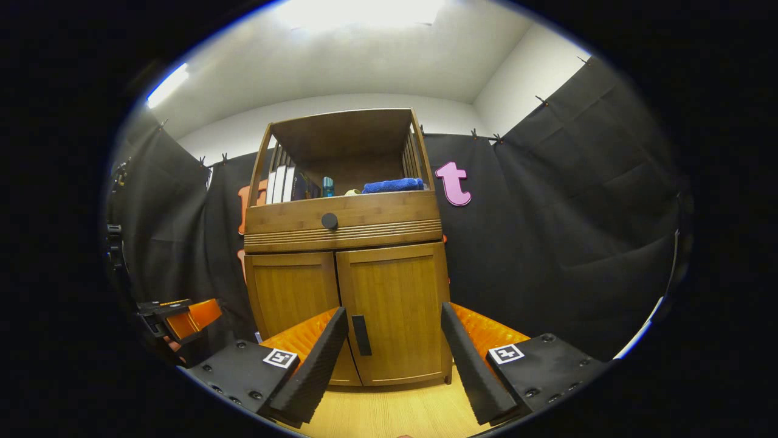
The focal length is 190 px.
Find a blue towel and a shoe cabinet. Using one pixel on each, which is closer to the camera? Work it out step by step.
Blue towel: at (392, 184), depth ≈ 59.6 cm
Shoe cabinet: at (343, 256), depth ≈ 47.8 cm
Compare the depths: 47.8 < 59.6
Answer: shoe cabinet
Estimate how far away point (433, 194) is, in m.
0.543
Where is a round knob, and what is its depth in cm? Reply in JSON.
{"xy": [329, 221], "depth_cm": 46.9}
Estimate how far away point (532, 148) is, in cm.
86.5
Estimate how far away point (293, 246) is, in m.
0.468
